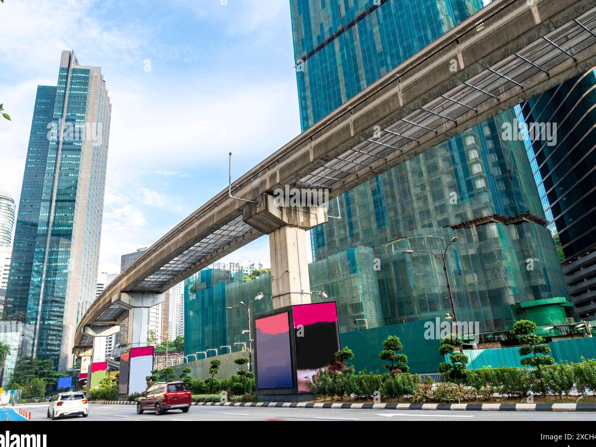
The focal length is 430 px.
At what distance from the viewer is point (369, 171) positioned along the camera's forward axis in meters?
24.6

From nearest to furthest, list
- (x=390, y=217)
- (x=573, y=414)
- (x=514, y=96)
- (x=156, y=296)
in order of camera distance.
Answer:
(x=573, y=414), (x=514, y=96), (x=156, y=296), (x=390, y=217)

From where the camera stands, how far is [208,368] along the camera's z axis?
1719 inches

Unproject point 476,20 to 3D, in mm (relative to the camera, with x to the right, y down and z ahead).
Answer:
(6902, -7828, 16443)

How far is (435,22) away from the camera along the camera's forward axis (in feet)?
232

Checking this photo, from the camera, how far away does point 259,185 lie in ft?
88.4

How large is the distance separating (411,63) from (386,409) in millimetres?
14562

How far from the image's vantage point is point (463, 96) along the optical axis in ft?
61.2

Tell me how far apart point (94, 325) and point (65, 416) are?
54.8 meters

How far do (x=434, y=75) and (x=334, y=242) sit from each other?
59.0 meters

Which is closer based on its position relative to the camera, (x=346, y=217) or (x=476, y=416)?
(x=476, y=416)

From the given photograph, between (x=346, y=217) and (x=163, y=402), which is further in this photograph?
(x=346, y=217)

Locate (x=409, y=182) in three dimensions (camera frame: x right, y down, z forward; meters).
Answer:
(16.95, -6.17, 64.92)

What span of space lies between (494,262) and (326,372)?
125 feet

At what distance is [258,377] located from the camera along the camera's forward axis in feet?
87.6

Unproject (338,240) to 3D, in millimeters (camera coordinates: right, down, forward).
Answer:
(7011, 2986, 74836)

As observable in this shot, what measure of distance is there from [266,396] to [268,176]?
13.4 meters

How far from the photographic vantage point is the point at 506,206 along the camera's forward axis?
201ft

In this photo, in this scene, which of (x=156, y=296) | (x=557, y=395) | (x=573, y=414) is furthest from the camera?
(x=156, y=296)

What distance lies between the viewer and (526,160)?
250ft

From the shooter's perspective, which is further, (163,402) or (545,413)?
(163,402)

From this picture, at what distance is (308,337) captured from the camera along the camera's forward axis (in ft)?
78.7
